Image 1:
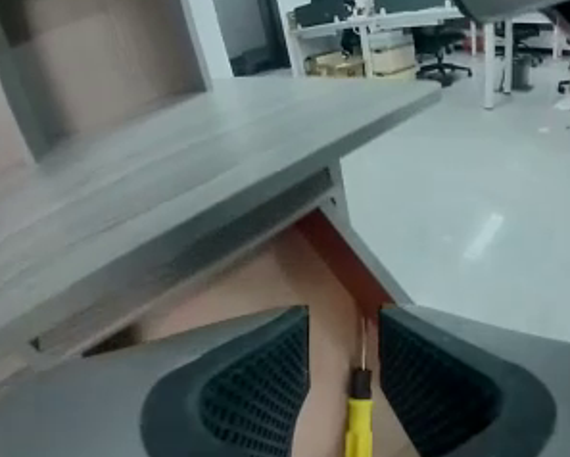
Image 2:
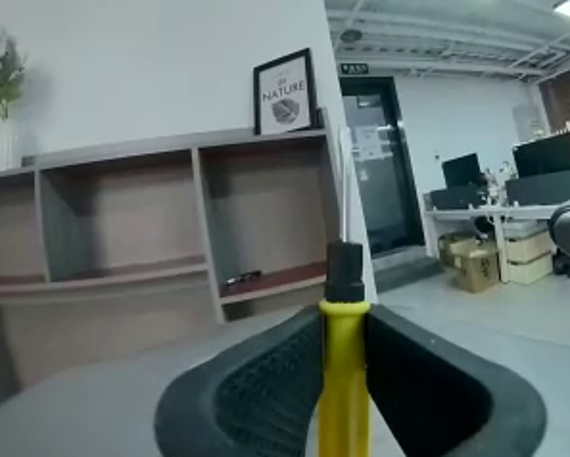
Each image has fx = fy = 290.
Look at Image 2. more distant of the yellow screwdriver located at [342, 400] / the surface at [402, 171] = surface at [402, 171]
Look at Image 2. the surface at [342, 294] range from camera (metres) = 0.11
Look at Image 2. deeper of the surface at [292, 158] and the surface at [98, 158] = surface at [292, 158]
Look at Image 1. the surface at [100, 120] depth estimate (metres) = 0.43
